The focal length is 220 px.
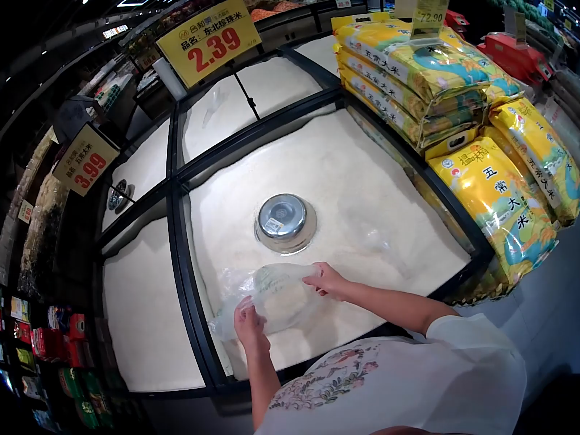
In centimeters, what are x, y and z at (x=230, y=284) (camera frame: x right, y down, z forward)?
(-17.2, 19.1, 60.2)

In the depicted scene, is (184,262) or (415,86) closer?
(415,86)

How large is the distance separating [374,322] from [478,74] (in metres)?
0.75

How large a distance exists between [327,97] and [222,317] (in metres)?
0.84

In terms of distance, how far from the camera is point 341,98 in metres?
0.79

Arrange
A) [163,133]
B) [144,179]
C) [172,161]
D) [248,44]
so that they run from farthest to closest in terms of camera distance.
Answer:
[163,133]
[144,179]
[172,161]
[248,44]

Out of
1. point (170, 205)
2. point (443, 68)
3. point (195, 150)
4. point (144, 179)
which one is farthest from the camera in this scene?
point (144, 179)

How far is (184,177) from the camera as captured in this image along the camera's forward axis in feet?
2.67

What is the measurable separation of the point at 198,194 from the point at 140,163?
2.472 feet

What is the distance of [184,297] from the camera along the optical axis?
0.58 metres

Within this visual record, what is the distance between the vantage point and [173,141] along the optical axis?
0.95 m

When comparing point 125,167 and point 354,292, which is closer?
point 354,292

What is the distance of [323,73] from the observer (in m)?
0.88

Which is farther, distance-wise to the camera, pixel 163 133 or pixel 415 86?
pixel 163 133

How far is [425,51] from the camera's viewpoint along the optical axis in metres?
0.39

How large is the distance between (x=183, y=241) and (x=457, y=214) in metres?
0.83

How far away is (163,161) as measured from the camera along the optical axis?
1136 mm

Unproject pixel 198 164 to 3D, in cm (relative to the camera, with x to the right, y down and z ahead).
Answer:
(-36.7, -20.6, 82.1)

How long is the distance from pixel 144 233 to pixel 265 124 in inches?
30.92

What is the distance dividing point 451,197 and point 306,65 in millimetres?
979

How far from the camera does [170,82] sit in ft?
3.66

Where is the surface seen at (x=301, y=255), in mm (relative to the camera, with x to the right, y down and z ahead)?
(34, 112, 654)

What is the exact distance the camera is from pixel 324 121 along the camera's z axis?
83.4cm
